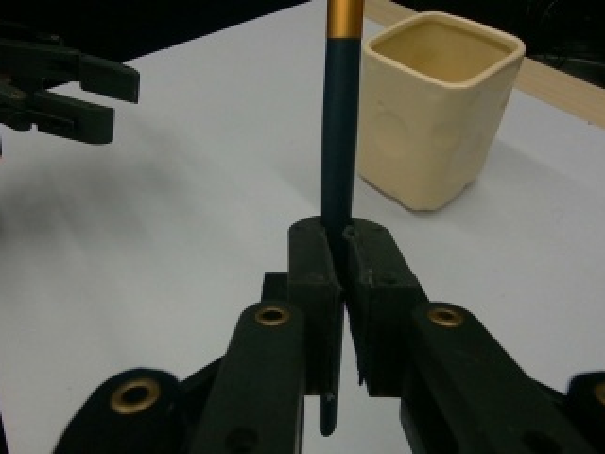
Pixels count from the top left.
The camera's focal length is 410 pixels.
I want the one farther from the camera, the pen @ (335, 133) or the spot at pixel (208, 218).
the spot at pixel (208, 218)

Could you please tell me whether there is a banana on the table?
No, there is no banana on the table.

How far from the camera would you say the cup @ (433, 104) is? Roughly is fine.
234 millimeters

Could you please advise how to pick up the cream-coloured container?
Grip it gently by its sides.

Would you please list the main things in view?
Robot grippers, a dark stick with a gold band, a cream container and a white table.

